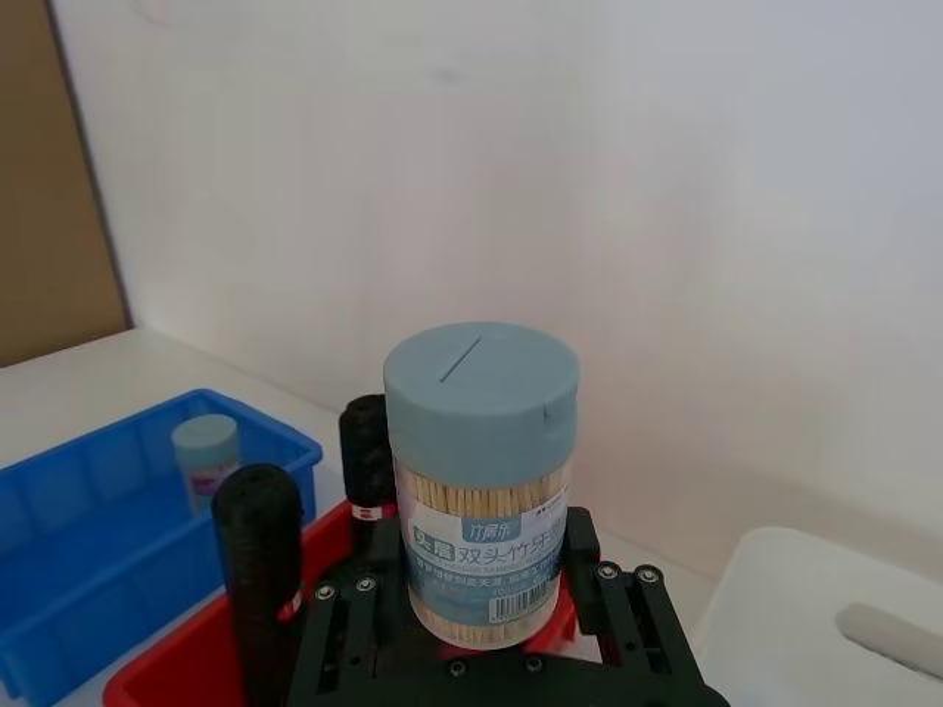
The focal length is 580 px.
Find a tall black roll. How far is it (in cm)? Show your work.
Location: (257, 504)
Endpoints: (226, 585), (299, 585)
Apparent size = 299 − 226 = 73 px
Physical size ≈ 3.6 cm
Depth = focal length × physical size / apparent size = 580 × 3.6 / 73 = 28.6 cm
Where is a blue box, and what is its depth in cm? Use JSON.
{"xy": [86, 494], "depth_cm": 48.4}
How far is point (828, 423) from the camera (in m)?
0.36
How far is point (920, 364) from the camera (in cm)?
32.6
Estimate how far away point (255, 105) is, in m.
0.56
